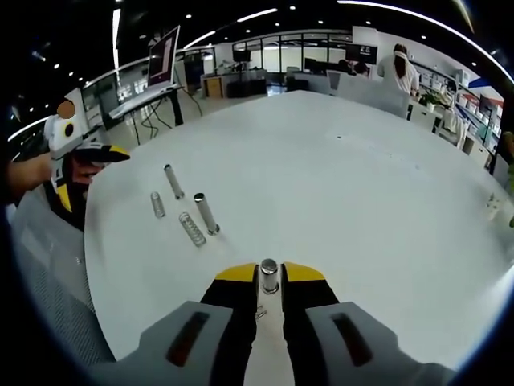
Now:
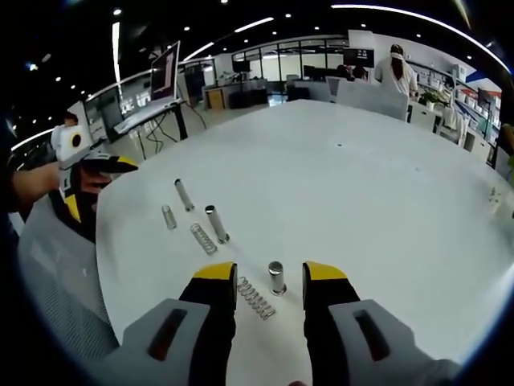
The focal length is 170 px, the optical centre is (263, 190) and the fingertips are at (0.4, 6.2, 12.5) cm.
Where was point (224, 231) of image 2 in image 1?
[214, 221]
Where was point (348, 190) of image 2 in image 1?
[347, 184]
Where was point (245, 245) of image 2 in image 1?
[236, 237]
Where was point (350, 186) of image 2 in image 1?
[349, 181]
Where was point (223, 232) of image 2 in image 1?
[213, 222]
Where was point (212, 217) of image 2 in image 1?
[201, 206]
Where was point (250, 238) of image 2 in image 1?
[241, 230]
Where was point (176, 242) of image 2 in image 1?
[164, 231]
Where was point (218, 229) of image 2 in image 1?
[207, 219]
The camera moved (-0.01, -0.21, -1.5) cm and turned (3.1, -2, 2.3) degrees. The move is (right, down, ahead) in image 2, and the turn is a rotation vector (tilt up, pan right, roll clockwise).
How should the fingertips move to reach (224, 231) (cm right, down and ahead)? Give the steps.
Same point in image 1: (214, 221)
Lens distortion: small
With the camera's turn undone = (214, 221) rotated by (-3.1, 2, -2.3) degrees = (221, 232)
Shift in x = 221 - 224 = -3 px, too small to triangulate
Depth ≈ 20.7 cm
Right of the camera ≈ -5.0 cm
Down from the camera ≈ 5.1 cm
From the fingertips = (right, down, depth) - fingertips = (-5.0, 5.1, 20.7) - (0.4, 6.2, 12.5) = (-5.4, -1.1, 8.2) cm
Would closing now pinch that exact spot? no
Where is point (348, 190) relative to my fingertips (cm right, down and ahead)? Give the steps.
Same point in image 1: (347, 184)
Lens distortion: small
With the camera's turn undone = (347, 184) rotated by (-3.1, 2, -2.3) degrees = (354, 190)
Shift in x = 354 - 348 = 6 px, too small to triangulate
Depth ≈ 26.2 cm
Right of the camera ≈ 14.3 cm
Down from the camera ≈ -0.1 cm
From the fingertips = (right, down, depth) - fingertips = (14.3, -0.1, 26.2) - (0.4, 6.2, 12.5) = (13.9, -6.3, 13.7) cm
Would closing now pinch that exact spot? no
